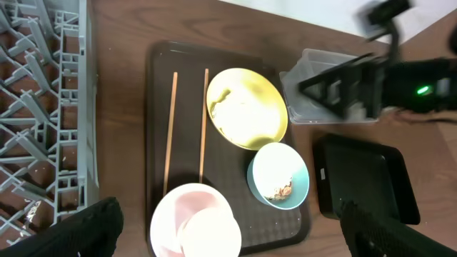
Query: How much approach distance remains between the fingertips and the dark brown tray at <275, 228> (cm)?
Result: Approximately 22.8 cm
Query: The dark brown tray at <275, 228>: lateral and vertical shift needed to align the TCP (cm)?
Result: 8.2 cm right / 27.7 cm down
Query: Ignoring left-right and up-down, how far ahead of the fingers along the gripper's axis is the small bowl at <276, 164> (cm)?
Result: Approximately 31.6 cm
Query: I want to know how far the yellow plate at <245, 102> is from the camera. Give it in cm.
Result: Approximately 49.4 cm
Query: How far should the hand move laterally to line up with the yellow plate (cm)?
Result: 3.2 cm right
